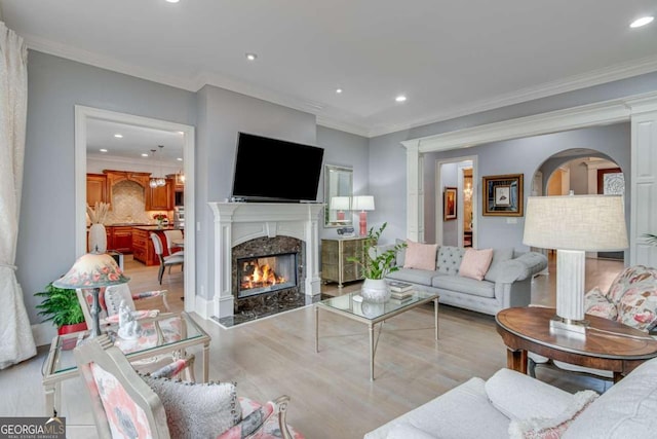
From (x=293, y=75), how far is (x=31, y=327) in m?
3.78

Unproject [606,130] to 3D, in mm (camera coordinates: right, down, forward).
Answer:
(4794, -1542, 5594)

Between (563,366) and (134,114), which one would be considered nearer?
(563,366)

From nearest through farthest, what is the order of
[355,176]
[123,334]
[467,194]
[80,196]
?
[123,334] → [80,196] → [355,176] → [467,194]

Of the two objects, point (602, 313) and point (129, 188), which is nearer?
point (602, 313)

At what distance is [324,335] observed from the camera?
346cm

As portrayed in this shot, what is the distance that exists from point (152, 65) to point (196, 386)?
3796 millimetres

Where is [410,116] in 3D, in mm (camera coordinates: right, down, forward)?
(1409, -1772, 5594)

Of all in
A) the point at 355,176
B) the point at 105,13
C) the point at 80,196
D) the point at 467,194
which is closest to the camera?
the point at 105,13

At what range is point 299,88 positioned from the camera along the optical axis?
436 centimetres

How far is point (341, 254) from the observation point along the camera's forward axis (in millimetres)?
5520

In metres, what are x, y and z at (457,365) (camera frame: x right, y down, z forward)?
(1.10, 1.25, 2.77)

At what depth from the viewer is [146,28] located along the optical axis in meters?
2.94

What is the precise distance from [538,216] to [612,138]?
17.8 feet

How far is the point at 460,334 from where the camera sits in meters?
3.46

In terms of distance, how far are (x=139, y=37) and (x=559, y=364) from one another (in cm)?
444

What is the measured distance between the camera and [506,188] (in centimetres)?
632

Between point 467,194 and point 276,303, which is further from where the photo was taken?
point 467,194

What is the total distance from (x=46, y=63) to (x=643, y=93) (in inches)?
249

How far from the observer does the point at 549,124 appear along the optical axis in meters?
4.26

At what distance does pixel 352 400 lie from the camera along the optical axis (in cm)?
229

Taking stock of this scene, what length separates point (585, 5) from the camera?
2613mm

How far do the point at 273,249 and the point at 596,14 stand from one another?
13.9 feet
